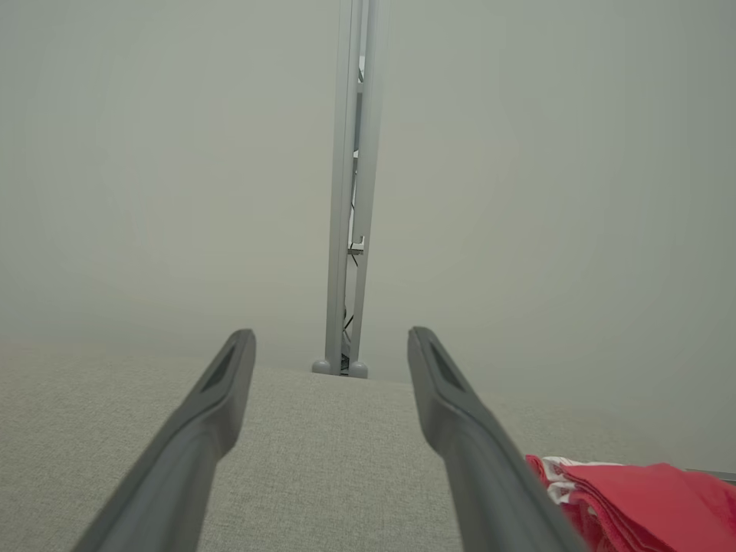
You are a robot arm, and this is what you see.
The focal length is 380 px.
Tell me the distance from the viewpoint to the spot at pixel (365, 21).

65 centimetres

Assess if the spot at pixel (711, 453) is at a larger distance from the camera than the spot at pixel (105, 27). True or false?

true

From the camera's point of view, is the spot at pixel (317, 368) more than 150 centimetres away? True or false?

false

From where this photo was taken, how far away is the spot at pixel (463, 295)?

73 centimetres

